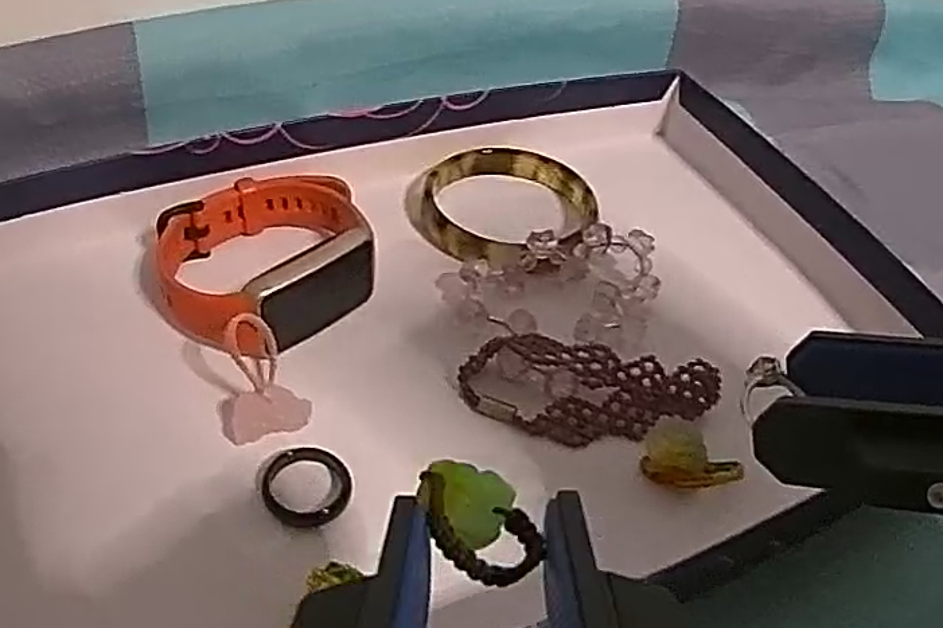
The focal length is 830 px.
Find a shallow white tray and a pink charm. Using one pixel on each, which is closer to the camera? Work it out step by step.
Shallow white tray: pixel (32, 277), depth ≈ 23.5 cm
Pink charm: pixel (261, 405), depth ≈ 20.3 cm
Comparison: 20.3 < 23.5
Closer: pink charm
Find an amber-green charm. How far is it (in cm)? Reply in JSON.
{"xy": [685, 461], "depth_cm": 20.9}
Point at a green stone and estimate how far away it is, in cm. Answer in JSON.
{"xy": [470, 499], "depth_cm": 12.5}
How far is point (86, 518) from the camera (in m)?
0.18
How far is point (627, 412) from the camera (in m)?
0.22
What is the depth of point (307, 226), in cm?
26.7
